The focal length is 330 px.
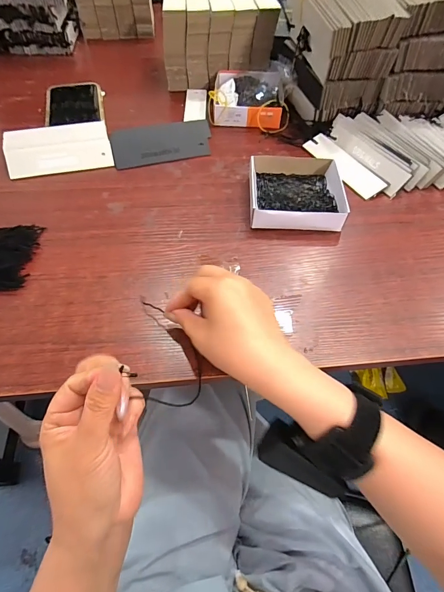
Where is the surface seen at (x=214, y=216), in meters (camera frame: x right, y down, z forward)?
(-0.009, -0.092, 0.384)

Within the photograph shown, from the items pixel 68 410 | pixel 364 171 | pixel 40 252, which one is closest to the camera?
pixel 68 410

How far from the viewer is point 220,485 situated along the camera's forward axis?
358mm

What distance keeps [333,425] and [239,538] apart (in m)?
0.240

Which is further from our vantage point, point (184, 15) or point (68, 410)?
point (184, 15)

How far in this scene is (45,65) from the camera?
581mm

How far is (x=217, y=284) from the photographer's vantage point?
0.237m

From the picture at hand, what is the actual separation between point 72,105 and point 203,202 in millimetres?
473

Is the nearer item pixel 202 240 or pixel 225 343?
pixel 225 343

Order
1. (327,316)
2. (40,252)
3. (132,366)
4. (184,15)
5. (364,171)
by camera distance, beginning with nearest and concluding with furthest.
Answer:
(132,366) → (327,316) → (40,252) → (364,171) → (184,15)

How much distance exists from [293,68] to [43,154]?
0.368 m

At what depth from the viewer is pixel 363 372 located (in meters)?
1.001

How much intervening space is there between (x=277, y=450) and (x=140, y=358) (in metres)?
0.135

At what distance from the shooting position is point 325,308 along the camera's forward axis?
0.318 meters

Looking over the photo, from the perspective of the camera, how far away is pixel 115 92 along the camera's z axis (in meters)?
0.542

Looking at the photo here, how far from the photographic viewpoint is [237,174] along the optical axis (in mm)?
430

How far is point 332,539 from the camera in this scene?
0.352 meters

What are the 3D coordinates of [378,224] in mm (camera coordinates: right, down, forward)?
(179, -82, 380)

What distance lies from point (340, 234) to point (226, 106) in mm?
258

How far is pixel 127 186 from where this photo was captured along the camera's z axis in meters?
0.411

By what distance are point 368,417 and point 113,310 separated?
0.230 m

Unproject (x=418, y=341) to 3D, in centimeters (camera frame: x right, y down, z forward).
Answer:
(18.0, 4.2, 30.4)
